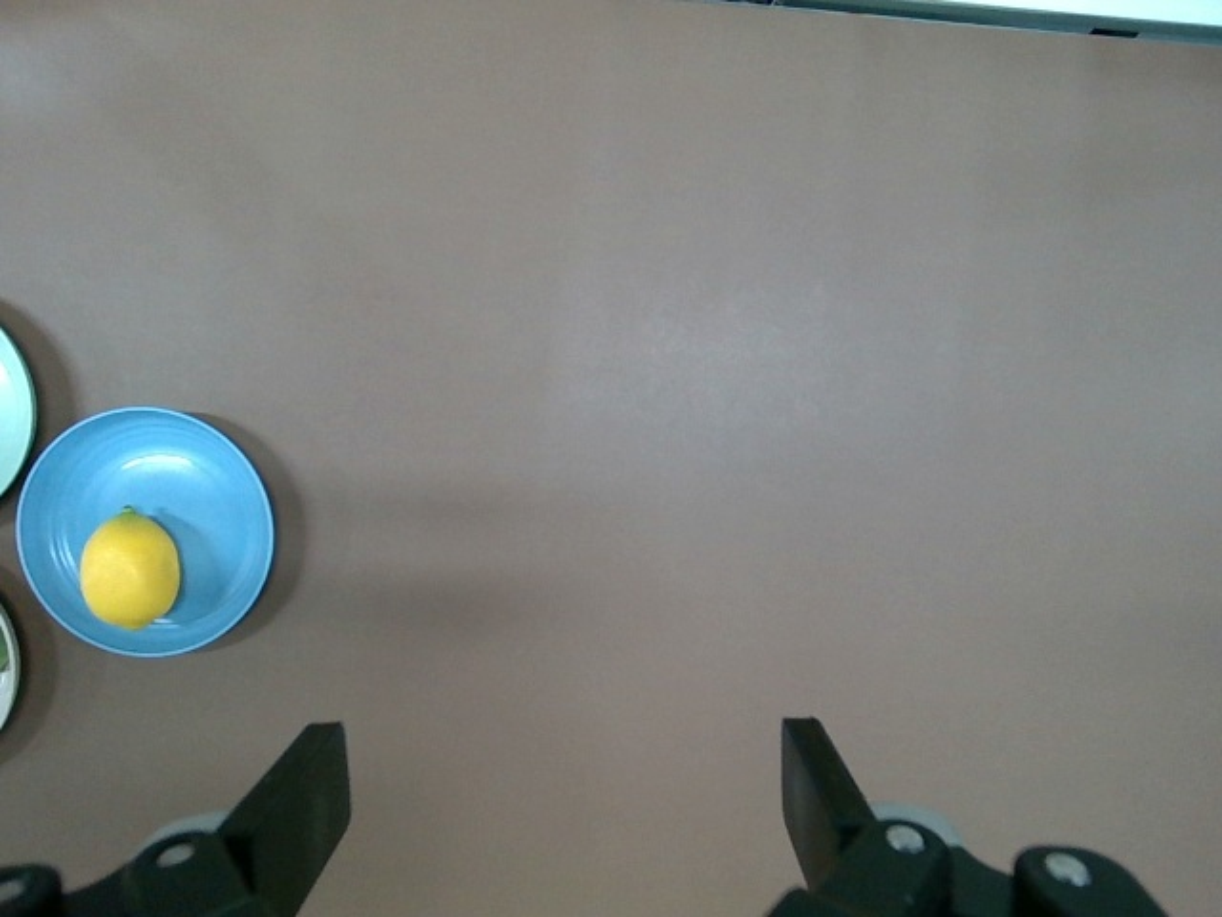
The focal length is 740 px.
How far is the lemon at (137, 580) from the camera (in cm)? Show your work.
Real span ≈ 7.5 cm
Edge pixels: (93, 535), (167, 610)
Apparent span = √((167 - 93)² + (610 - 535)²) = 105 px
Distance from the camera = focal length × real span / apparent span = 740 × 7.5 / 105 = 52.9 cm
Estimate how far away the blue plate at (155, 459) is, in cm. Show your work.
Real span ≈ 19.5 cm
Edge pixels: (18, 532), (273, 532)
Apparent span = 273 - 18 = 255 px
Distance from the camera = focal length × real span / apparent span = 740 × 19.5 / 255 = 56.6 cm
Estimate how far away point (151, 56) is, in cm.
57.6
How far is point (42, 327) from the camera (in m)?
0.586
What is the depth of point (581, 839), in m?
0.620
